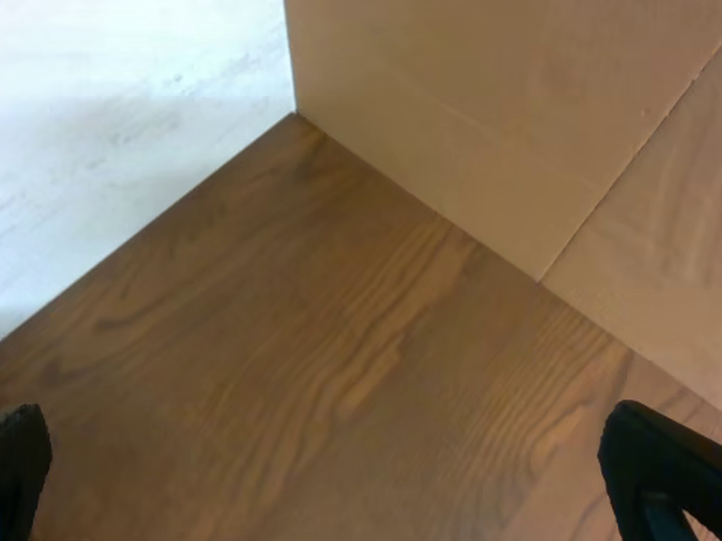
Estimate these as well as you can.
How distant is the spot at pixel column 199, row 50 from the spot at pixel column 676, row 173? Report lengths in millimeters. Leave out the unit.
466
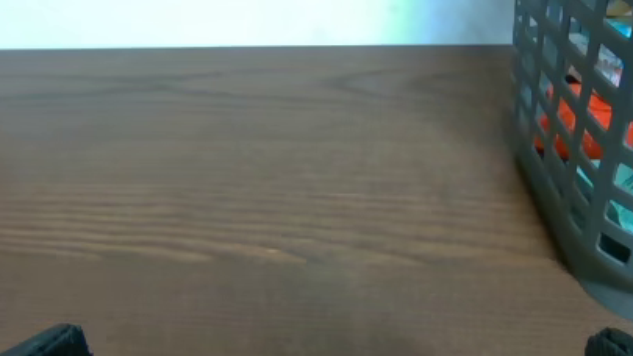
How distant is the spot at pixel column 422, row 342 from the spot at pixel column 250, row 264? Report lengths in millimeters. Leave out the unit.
121
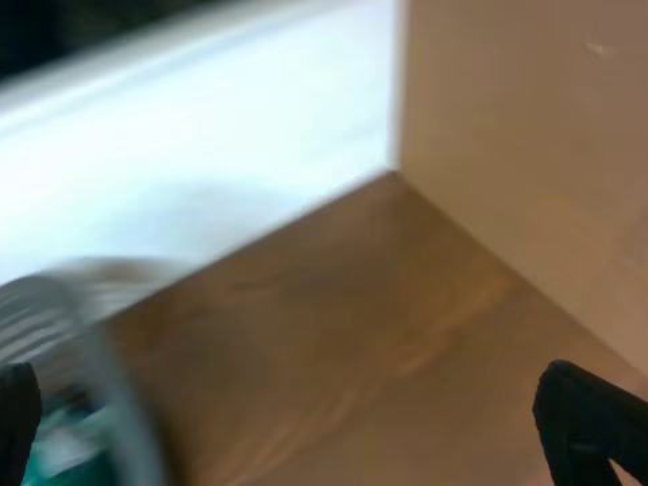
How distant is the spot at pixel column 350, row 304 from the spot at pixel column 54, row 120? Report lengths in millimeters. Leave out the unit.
482
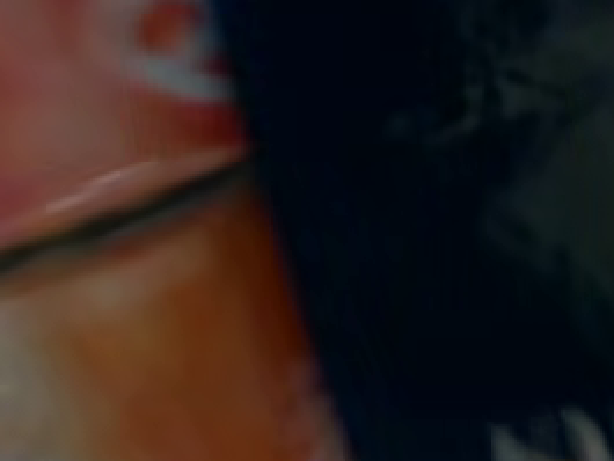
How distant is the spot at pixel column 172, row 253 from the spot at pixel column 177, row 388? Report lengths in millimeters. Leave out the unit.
23
